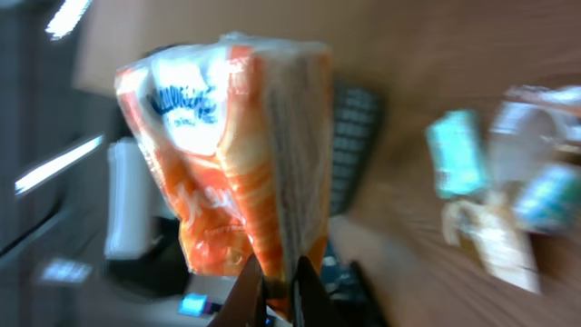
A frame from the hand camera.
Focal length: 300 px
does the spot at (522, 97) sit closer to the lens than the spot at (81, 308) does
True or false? true
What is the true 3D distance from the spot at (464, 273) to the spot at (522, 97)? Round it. 24 cm
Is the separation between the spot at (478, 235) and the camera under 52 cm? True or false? true
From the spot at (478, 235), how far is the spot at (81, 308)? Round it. 422 cm
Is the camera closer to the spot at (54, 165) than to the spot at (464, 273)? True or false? false
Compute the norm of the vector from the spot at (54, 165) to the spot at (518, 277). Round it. 365 cm
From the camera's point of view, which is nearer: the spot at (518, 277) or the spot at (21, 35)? the spot at (518, 277)
